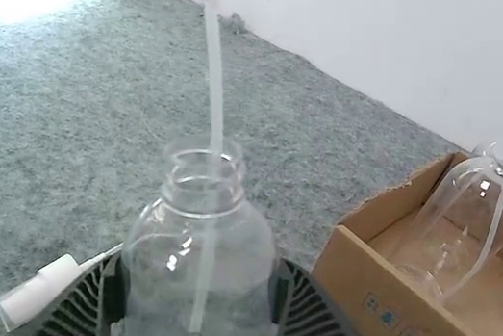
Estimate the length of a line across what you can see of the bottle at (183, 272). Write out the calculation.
Physical span ≈ 4.1 cm
Endpoints: (123, 272), (273, 272)
Apparent span = 273 − 123 = 150 px
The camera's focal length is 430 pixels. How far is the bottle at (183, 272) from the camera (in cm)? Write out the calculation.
Depth = focal length × physical span ÷ apparent span = 430 × 4.1 ÷ 150 = 11.8 cm
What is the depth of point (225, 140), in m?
0.37
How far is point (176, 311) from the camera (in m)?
0.12
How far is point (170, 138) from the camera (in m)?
0.36
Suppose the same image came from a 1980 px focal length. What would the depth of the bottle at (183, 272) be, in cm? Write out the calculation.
Depth = focal length × physical span ÷ apparent span = 1980 × 4.1 ÷ 150 = 54.1 cm
